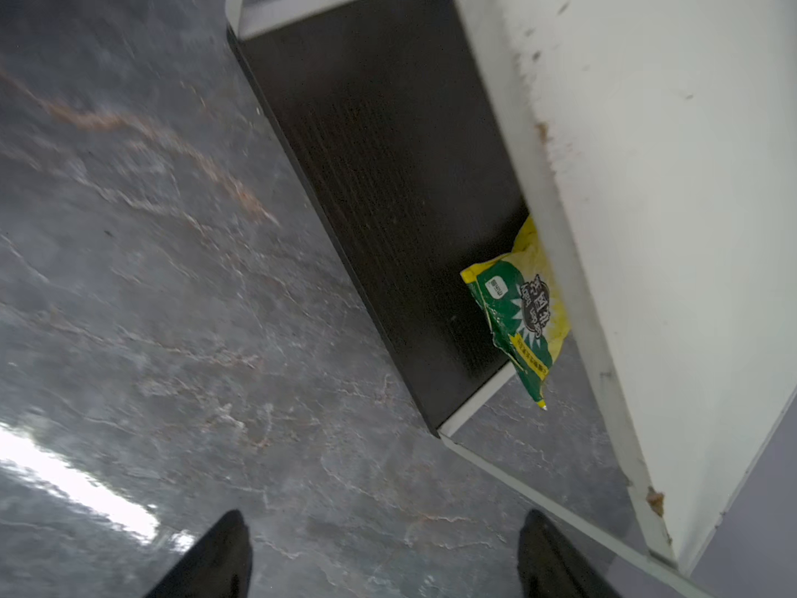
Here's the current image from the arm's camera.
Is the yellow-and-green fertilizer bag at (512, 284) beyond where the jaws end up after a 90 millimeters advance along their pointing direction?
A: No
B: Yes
B
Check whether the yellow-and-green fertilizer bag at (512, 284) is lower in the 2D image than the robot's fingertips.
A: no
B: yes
A
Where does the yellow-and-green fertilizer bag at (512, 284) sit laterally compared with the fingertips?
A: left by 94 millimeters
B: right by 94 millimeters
B
